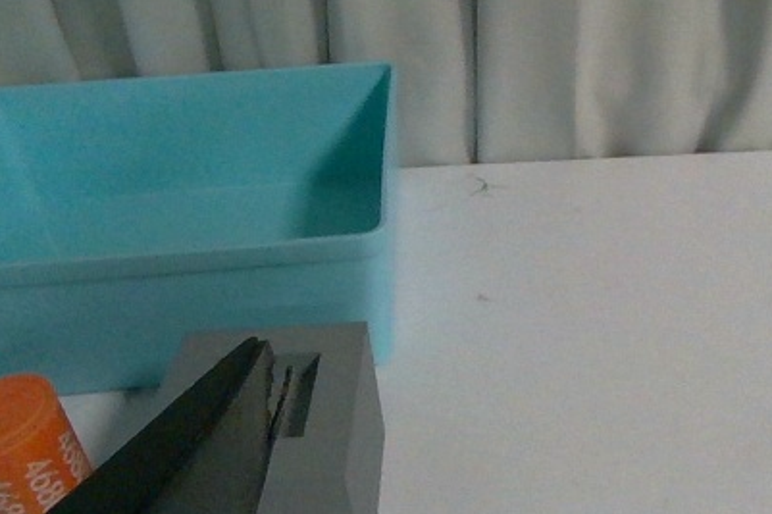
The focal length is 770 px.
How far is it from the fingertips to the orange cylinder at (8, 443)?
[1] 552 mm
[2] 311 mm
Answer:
2
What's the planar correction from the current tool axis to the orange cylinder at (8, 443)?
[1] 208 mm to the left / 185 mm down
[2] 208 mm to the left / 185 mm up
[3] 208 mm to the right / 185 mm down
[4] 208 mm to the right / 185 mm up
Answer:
1
